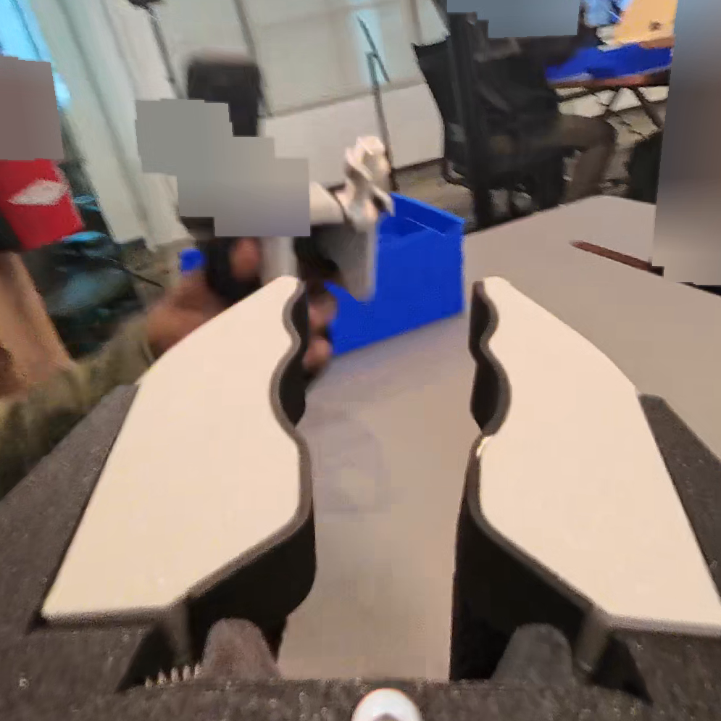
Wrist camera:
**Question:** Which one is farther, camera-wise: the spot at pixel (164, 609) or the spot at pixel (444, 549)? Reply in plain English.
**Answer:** My answer is the spot at pixel (444, 549).

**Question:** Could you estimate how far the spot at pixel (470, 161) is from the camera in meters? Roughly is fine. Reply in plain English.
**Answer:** The depth is 1.41 meters.

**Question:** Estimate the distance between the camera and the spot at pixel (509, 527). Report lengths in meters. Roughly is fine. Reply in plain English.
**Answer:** 0.07 meters.

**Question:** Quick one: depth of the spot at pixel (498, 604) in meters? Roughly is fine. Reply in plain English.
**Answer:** Roughly 0.07 meters.

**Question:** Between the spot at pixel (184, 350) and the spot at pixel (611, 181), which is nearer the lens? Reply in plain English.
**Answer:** It looks like the spot at pixel (184, 350) is nearer.

